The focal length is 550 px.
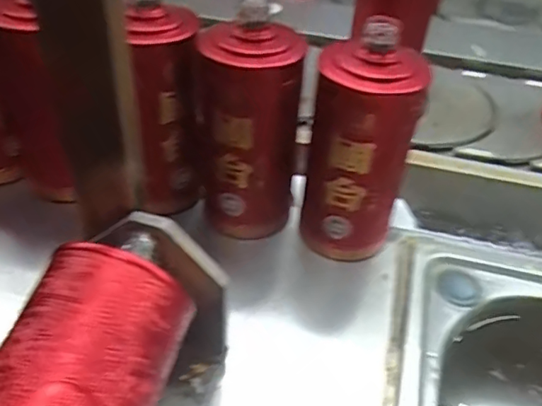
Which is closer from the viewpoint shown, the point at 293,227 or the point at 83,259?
the point at 83,259

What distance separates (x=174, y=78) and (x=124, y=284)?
241 mm

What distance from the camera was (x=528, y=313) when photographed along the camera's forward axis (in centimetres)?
47.8

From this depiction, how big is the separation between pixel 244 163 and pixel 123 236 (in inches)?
6.35

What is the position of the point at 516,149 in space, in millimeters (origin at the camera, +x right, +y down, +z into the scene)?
(272, -59, 610)

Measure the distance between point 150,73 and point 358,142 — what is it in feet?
0.563

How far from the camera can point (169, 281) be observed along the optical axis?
0.290 m

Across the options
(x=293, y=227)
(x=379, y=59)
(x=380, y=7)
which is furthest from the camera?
(x=380, y=7)

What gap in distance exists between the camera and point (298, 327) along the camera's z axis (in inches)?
19.14

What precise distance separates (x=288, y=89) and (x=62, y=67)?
0.201 metres

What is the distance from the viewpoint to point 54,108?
0.591 metres

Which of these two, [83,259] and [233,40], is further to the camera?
[233,40]

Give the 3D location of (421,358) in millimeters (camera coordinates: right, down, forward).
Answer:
(114, 118, 415)

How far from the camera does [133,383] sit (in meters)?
0.261

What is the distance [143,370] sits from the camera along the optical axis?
266 mm

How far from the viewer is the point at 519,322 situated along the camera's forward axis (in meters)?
0.469

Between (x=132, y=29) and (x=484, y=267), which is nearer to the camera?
(x=132, y=29)

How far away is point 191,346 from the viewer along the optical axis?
37.7 centimetres

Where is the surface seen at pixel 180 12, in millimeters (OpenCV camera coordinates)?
(-78, -165, 476)

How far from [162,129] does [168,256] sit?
0.581ft

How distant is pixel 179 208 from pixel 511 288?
0.316 metres

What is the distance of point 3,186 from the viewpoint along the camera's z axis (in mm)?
557

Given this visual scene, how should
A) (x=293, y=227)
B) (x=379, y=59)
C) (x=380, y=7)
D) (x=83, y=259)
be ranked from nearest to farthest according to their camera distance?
(x=83, y=259) → (x=379, y=59) → (x=293, y=227) → (x=380, y=7)
